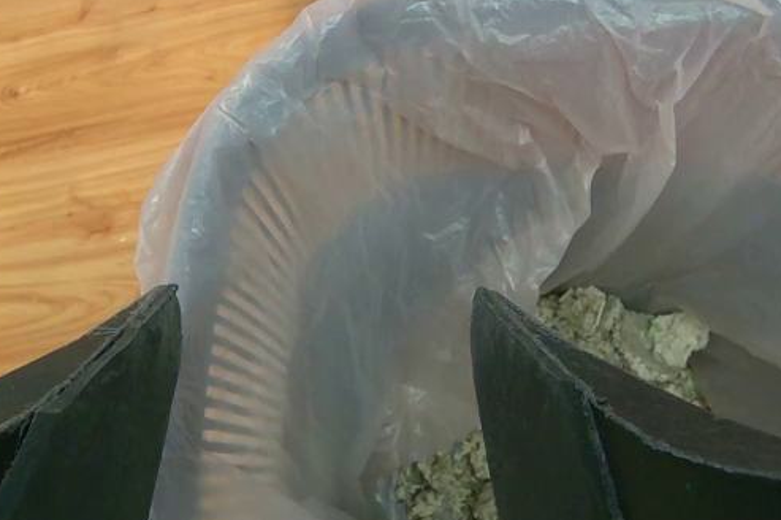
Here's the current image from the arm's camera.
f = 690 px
L/R offset from the gripper to the bag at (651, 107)	3.8 in right
estimated depth of the bag	7.9 in
